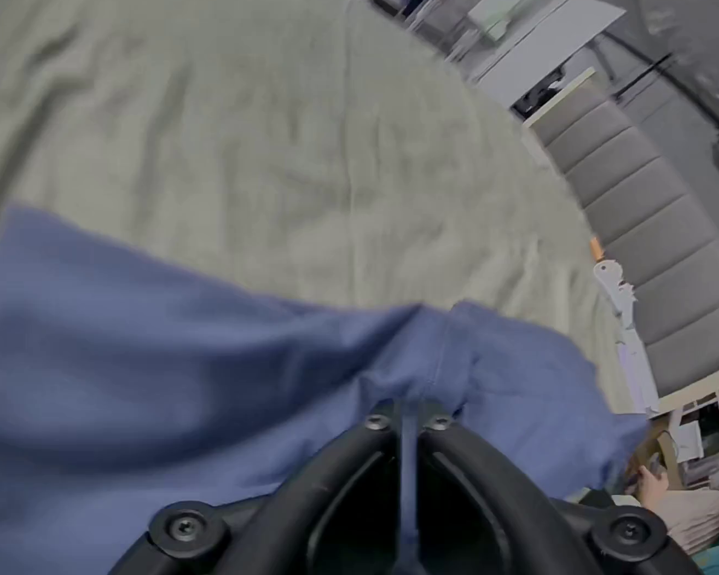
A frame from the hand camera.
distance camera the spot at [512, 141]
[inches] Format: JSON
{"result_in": 26.5}
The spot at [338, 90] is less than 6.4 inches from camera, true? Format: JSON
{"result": false}
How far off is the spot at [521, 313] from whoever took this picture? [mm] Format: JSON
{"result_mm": 286}
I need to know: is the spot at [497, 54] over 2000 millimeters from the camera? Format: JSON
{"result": true}
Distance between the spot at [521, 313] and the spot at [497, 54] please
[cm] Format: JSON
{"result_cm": 382.2}
